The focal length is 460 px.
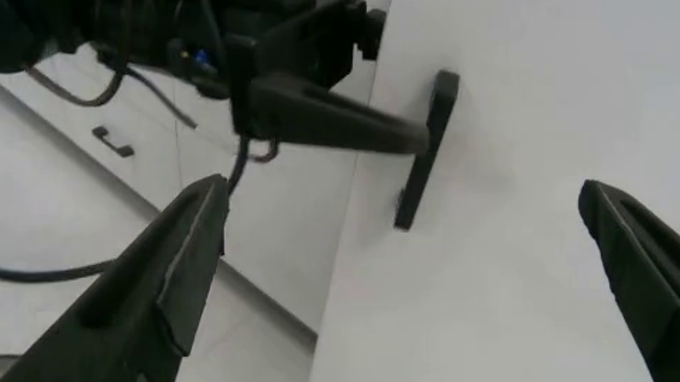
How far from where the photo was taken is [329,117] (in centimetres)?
19.0

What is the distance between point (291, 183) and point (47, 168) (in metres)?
0.800

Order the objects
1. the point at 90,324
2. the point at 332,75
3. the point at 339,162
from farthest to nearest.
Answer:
1. the point at 339,162
2. the point at 332,75
3. the point at 90,324

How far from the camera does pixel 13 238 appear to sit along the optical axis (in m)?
0.974

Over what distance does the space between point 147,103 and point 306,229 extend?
14.08 inches

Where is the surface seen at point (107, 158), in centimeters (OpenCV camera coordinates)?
(-47.1, -6.6, 98.3)

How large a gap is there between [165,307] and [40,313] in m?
0.939

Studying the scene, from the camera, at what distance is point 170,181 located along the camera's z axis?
851 millimetres

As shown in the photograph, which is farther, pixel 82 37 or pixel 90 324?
pixel 82 37

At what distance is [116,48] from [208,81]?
0.211 feet

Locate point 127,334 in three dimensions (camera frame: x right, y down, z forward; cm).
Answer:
(-3.4, 2.4, 7.8)

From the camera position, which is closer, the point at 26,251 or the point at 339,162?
the point at 339,162

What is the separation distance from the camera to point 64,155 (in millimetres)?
1177

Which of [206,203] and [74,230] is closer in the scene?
[206,203]

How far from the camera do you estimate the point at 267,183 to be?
663 millimetres

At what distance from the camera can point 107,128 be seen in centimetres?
92.1

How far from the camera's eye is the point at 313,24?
0.782ft

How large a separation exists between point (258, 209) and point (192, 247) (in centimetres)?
61.0

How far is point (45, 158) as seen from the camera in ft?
3.806

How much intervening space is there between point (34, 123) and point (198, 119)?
798 mm

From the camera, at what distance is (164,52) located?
0.827 feet

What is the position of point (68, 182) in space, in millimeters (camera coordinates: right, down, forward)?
(-620, -19, 1108)

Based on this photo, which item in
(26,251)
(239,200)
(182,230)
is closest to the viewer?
(182,230)
